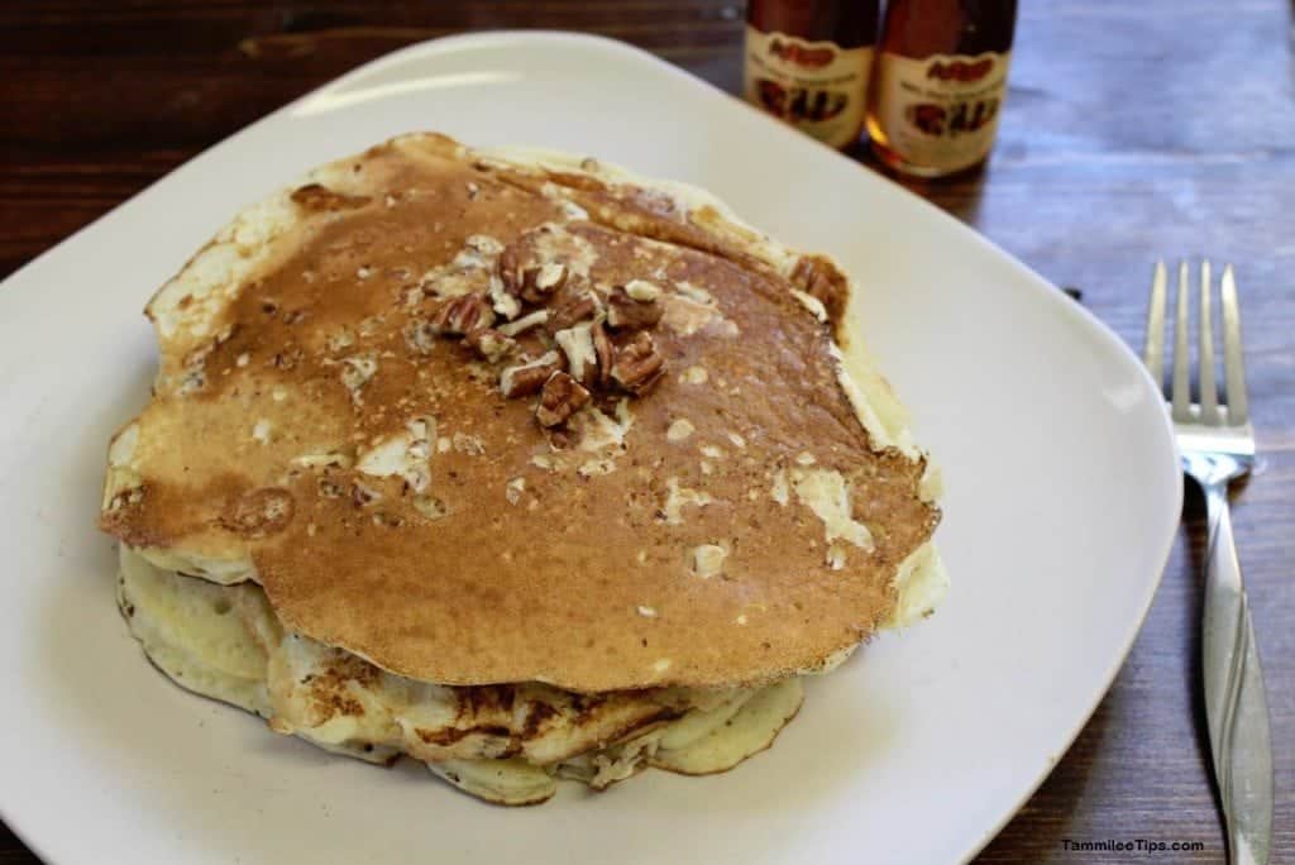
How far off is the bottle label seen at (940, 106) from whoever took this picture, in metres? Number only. 0.539
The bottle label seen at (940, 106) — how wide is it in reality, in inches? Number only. 1.4
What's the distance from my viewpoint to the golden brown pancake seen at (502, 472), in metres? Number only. 0.408
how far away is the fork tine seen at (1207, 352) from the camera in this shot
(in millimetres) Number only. 491
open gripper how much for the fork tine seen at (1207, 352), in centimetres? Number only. 0.4
